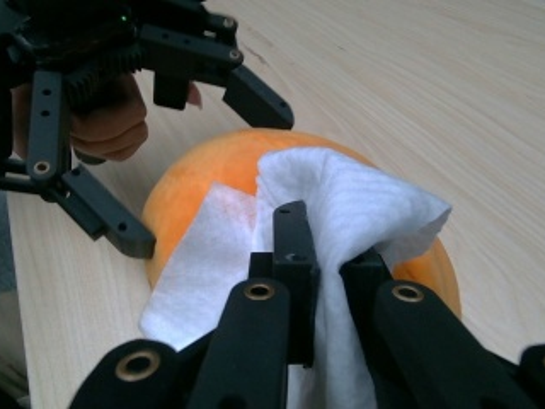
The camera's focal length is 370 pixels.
Where along the depth axis is the white wipe at (x=356, y=208), counting from the camera?
Answer: ~3.5 in
is the camera less than 4 in away from point (x=215, y=41)
Write 1 for yes and 0 for no.
Answer: 0
If you measured from the camera, would point (x=86, y=314) or point (x=506, y=142) be closer?
Answer: Point (x=86, y=314)
Point (x=201, y=200) — depth?
Answer: ~5.1 in
